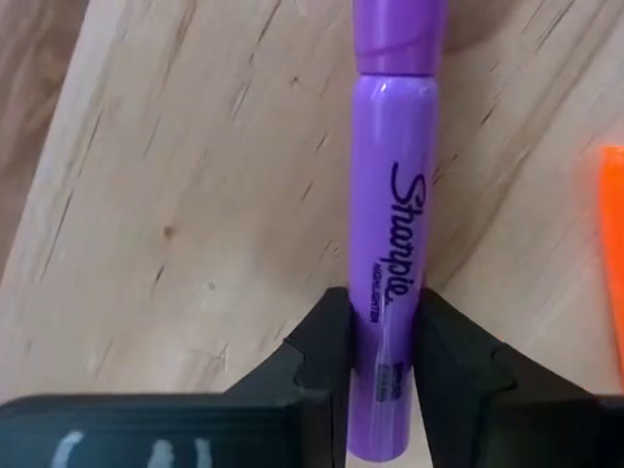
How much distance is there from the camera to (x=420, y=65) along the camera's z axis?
65mm

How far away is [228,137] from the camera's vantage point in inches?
2.91

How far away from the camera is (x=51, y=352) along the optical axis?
0.306 feet

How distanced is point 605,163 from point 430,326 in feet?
0.144

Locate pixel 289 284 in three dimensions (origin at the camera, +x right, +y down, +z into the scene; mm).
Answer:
(-4, 10, 85)

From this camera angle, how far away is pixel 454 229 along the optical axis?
80mm

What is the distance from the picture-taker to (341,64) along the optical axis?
0.069 meters

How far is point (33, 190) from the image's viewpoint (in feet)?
0.256

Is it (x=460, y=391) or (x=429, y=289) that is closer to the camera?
(x=460, y=391)

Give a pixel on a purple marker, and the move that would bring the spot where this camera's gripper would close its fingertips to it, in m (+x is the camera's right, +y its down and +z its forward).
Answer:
(385, 195), offset (-0.007, -0.027, -0.037)

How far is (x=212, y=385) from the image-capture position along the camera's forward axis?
96 mm

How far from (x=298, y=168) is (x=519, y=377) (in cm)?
5.0

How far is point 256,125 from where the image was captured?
73 mm

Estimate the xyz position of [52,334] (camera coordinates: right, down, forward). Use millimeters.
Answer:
(-54, 21, 91)

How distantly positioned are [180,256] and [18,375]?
0.048 m

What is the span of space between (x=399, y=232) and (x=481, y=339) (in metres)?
0.025
